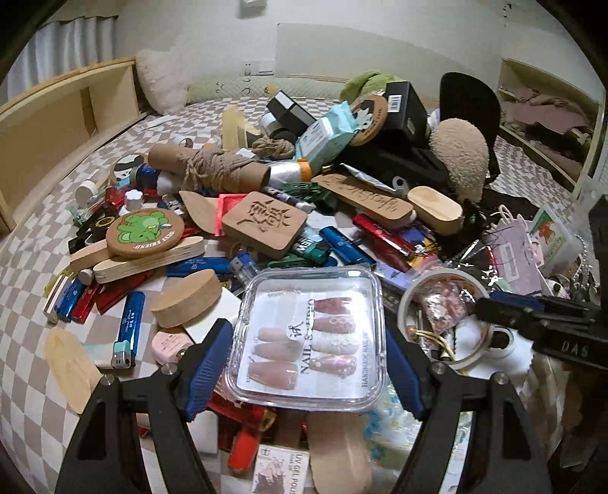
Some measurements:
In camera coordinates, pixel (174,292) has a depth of 0.166 metres.
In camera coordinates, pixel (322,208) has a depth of 0.311 metres.
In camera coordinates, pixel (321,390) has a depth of 0.088 metres.
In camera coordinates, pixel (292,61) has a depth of 0.816 metres.
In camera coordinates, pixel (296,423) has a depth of 0.120 metres.
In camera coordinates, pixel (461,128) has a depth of 0.267 metres.
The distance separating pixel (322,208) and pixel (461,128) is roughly 0.276 metres.
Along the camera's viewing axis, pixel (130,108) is 0.591 metres out.
